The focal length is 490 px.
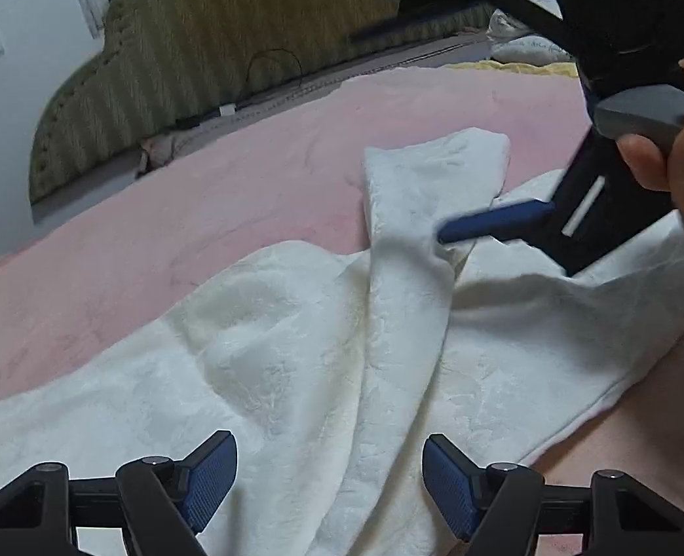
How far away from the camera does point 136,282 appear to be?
37.1cm

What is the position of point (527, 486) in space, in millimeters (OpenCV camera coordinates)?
(37, 40, 85)

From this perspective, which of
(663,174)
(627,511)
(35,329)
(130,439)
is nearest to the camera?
(627,511)

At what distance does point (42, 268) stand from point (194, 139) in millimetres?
690

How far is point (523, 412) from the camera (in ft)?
0.52

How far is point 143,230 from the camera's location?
479 millimetres

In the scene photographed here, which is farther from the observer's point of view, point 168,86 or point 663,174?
point 168,86

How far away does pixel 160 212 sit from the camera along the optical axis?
51.4cm

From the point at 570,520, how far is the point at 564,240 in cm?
13.8

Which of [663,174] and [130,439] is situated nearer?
[663,174]

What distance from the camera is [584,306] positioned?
19.5cm

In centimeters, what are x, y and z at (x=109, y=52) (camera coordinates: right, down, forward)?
(-65.4, -65.9, 118.0)

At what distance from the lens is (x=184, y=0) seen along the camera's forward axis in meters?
1.23

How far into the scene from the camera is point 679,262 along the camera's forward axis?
197mm

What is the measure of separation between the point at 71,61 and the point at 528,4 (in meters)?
1.42

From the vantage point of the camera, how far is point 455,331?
0.20 metres

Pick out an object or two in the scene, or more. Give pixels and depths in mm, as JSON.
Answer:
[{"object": "pink cover", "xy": [160, 228], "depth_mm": 463}, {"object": "headboard", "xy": [238, 38], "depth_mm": 1347}]

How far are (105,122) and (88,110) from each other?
64 mm
